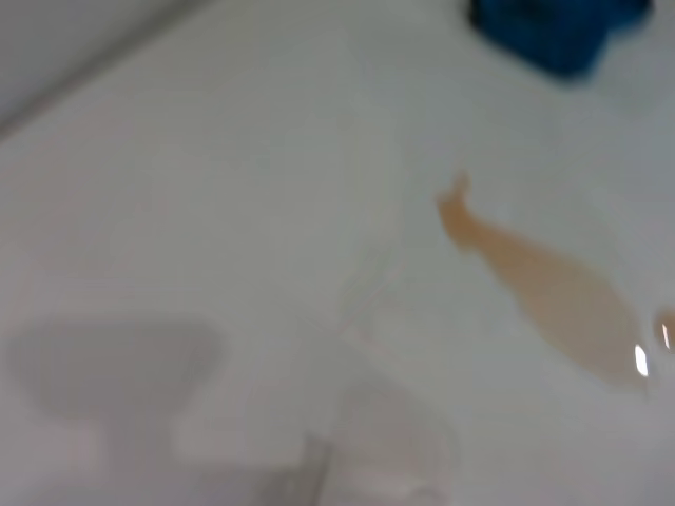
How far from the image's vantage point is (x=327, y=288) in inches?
14.08

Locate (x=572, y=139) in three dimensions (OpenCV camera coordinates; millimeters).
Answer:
(157, -76, 420)

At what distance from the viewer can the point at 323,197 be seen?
15.07 inches

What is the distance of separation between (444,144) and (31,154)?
0.816 ft

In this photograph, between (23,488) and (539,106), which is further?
(539,106)

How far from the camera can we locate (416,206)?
0.387 metres

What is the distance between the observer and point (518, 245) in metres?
0.382

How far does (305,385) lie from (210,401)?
0.159ft

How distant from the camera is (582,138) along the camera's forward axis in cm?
42.2

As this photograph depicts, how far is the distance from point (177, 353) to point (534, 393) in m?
0.189

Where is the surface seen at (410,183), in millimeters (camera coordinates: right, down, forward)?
(49, -44, 393)

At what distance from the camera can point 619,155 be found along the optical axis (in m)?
0.419

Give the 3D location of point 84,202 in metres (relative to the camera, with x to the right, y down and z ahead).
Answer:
(-0.139, -0.030, 0.367)

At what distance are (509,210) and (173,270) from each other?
0.664 feet

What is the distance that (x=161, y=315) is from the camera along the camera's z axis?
0.342 metres

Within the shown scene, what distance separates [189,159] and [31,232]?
0.096 metres

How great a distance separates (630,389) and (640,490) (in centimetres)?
5.2

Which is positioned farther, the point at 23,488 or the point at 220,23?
the point at 220,23

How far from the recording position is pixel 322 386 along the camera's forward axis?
0.334m

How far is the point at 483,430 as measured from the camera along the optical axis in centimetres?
33.2
